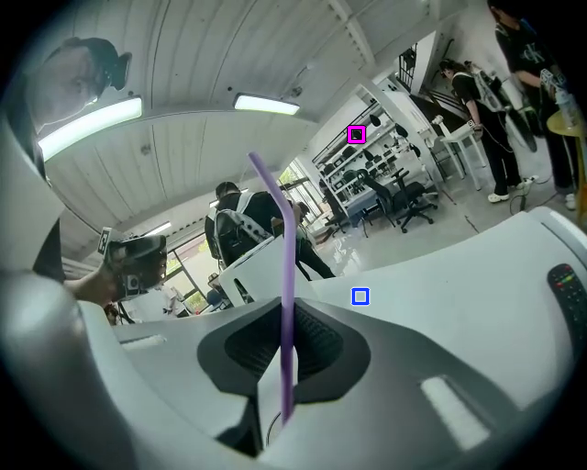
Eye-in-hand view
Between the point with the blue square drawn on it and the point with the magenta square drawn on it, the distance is 2.96 m.
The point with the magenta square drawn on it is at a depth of 2.17 m.
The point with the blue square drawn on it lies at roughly 0.31 m from the camera.
